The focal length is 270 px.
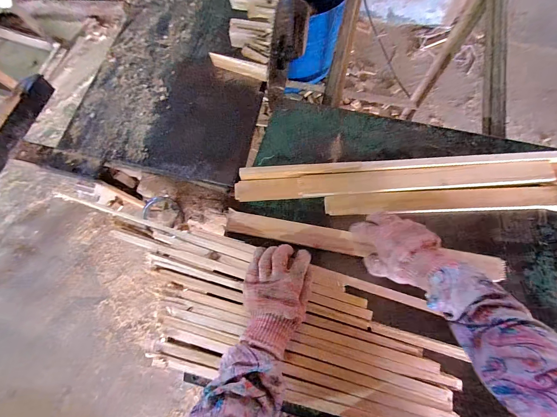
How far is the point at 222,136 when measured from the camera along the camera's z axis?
59.9cm

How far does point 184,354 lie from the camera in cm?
44.7

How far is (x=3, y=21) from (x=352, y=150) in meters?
1.895

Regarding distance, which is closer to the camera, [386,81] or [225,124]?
[225,124]

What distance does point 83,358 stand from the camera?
116.5 cm

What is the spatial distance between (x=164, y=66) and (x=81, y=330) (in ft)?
3.913

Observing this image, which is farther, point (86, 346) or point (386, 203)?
point (86, 346)

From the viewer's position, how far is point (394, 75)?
4.723ft

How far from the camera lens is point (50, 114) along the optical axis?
1378mm

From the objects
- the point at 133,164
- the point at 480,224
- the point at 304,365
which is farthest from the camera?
the point at 133,164

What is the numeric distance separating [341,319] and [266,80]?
515 mm

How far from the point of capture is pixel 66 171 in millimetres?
610

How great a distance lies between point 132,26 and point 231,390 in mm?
820

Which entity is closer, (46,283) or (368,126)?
(368,126)

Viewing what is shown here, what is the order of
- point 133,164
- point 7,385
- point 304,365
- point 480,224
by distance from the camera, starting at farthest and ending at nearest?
1. point 7,385
2. point 133,164
3. point 480,224
4. point 304,365

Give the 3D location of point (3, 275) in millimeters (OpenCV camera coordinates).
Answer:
(-1259, 305, 1250)

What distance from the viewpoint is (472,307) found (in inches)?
13.20

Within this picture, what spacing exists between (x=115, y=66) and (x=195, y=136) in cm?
27.7

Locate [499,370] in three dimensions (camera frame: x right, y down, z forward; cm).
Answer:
(25.4, 18.7, 31.4)

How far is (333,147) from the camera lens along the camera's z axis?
0.582 m

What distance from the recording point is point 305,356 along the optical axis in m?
0.422

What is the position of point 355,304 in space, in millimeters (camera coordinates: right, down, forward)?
(128, 159, 454)

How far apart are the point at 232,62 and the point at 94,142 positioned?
13.95 inches
